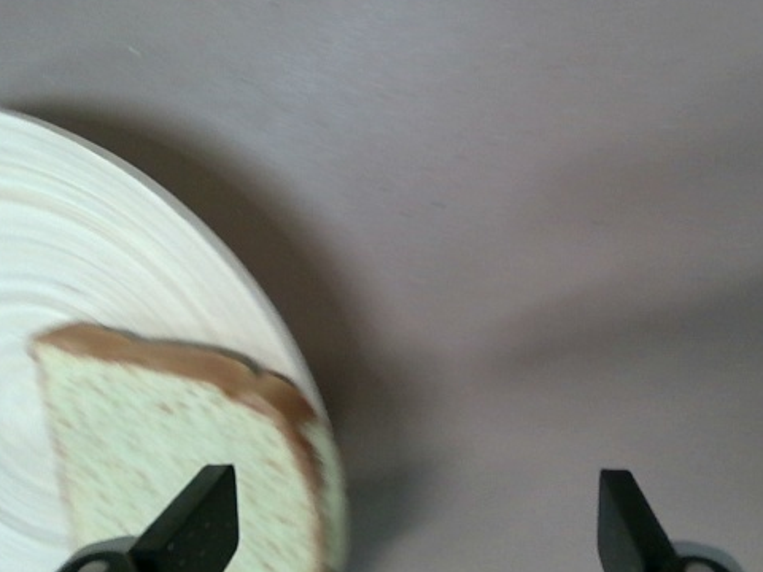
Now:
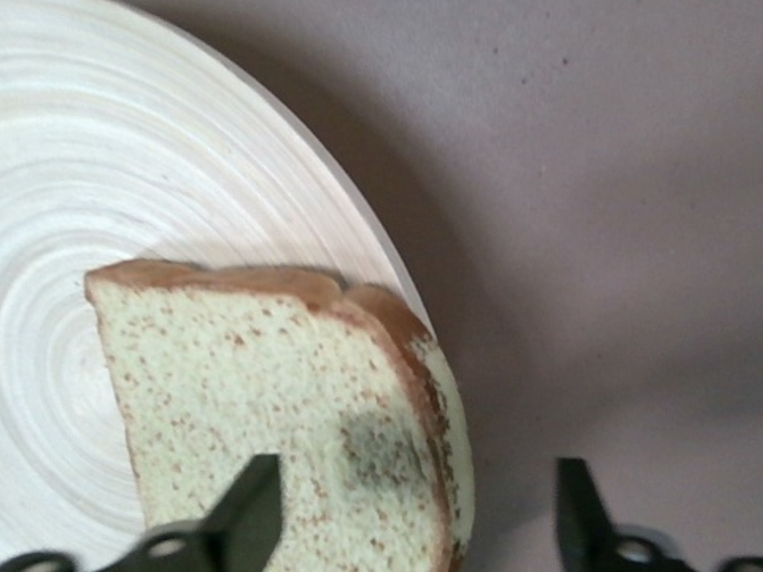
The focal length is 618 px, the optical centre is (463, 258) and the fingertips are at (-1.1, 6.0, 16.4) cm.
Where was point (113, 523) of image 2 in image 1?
[37, 536]
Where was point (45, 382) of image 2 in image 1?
out of view
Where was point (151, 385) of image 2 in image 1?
[86, 431]
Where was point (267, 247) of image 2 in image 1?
[192, 328]
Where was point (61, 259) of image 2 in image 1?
[4, 315]
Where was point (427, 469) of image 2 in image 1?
[309, 518]
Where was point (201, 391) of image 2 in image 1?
[131, 442]
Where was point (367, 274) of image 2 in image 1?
[273, 364]
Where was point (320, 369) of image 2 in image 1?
[231, 439]
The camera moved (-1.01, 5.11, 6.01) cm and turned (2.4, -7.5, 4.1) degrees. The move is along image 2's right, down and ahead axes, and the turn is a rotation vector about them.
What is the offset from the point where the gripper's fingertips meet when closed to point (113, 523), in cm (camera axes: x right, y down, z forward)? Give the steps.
In image 1: (37, 536)
Lens distortion: small
Corrected for the turn = (37, 536) rotated by (-2.4, 7.5, -4.1) degrees = (160, 571)
Shift in y = 571 − 523 = 48 px
Pixels from centre = 571 − 258 = 313 px
Depth = (focal length × move down − pixels from centre × move ahead) ÷ shift = (618 × 5.11 − 313 × 6.01) ÷ 48 = (3157.98 − 1881.13) ÷ 48 = 1276.85 ÷ 48 = 26.6 cm
Right of the camera ≈ -15.2 cm
Down from the camera ≈ 11.6 cm
From the fingertips = (right, down, depth) − fingertips = (-15.2, 11.6, 26.6) − (-1.1, 6.0, 16.4) = (-14.1, 5.6, 10.2) cm
Is that point where the fingertips would close? no
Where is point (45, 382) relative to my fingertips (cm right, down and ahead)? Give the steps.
In image 1: out of view, so can't triangulate
Depth by eye ≈ 25.9 cm
Right of the camera ≈ -17.8 cm
Down from the camera ≈ 5.3 cm
From the fingertips = (right, down, depth) − fingertips = (-17.8, 5.3, 25.9) − (-1.1, 6.0, 16.4) = (-16.7, -0.7, 9.5) cm
Is that point where the fingertips would close? no
